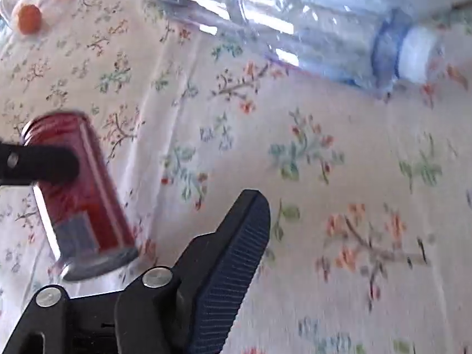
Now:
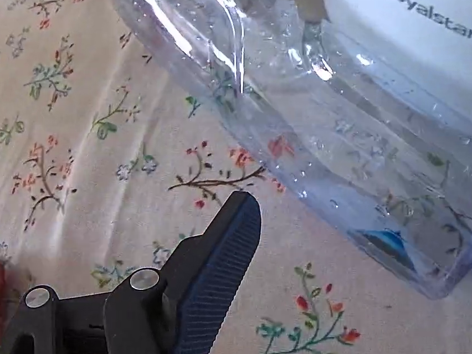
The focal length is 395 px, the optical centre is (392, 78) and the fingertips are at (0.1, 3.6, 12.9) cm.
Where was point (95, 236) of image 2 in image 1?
[160, 140]
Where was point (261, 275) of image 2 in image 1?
[269, 122]
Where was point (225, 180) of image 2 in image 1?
[241, 83]
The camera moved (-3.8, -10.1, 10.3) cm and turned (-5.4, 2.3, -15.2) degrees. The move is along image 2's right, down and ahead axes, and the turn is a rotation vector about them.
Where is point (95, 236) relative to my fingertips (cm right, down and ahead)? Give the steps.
Match in image 1: (160, 140)
Lens distortion: too large to triangulate
Depth by eye ≈ 14.1 cm
Right of the camera ≈ -14.5 cm
Down from the camera ≈ 7.8 cm
From the fingertips = (right, down, depth) − fingertips = (-14.5, 7.8, 14.1) − (0.1, 3.6, 12.9) = (-14.6, 4.2, 1.2) cm
Would the fingertips close on that exact spot? no
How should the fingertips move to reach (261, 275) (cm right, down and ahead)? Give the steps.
Match in image 1: (269, 122)
Lens distortion: too large to triangulate
Depth by eye ≈ 14.5 cm
Right of the camera ≈ -5.5 cm
Down from the camera ≈ 8.3 cm
From the fingertips = (right, down, depth) − fingertips = (-5.5, 8.3, 14.5) − (0.1, 3.6, 12.9) = (-5.6, 4.7, 1.6) cm
Would the fingertips close on that exact spot? no
